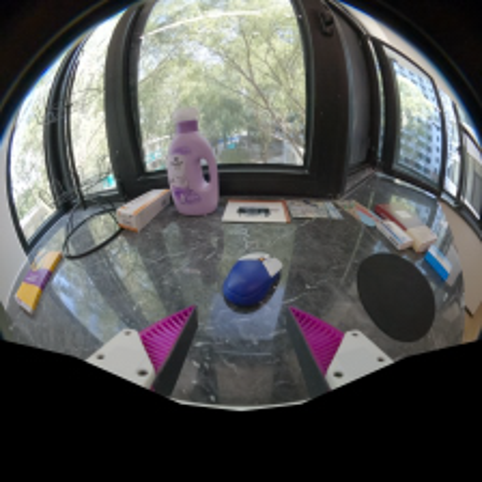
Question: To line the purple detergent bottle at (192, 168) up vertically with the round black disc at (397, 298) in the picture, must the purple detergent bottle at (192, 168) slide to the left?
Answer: no

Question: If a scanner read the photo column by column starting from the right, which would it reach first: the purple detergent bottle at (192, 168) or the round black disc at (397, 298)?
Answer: the round black disc

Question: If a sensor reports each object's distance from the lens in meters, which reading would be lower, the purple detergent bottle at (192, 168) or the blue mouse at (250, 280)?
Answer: the blue mouse

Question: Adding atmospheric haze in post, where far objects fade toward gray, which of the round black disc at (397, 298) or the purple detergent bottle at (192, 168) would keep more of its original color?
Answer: the round black disc

